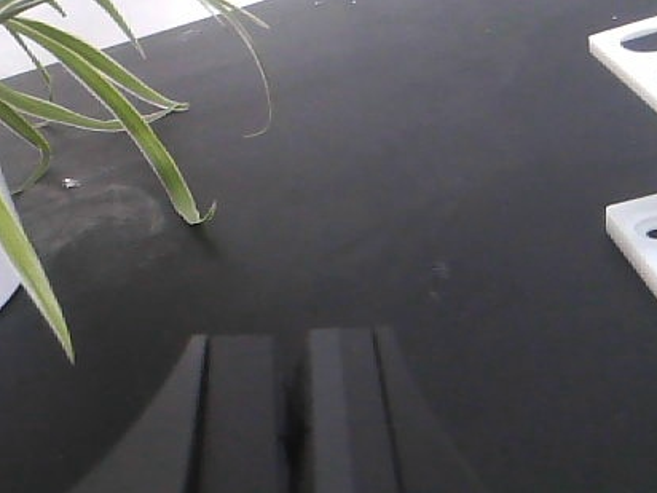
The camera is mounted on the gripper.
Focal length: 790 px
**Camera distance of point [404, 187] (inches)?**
17.1 inches.

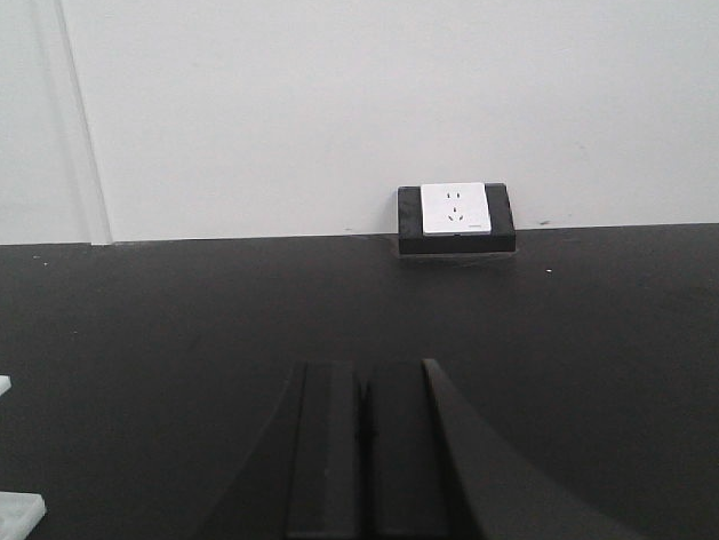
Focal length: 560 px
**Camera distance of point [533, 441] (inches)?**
15.1 inches.

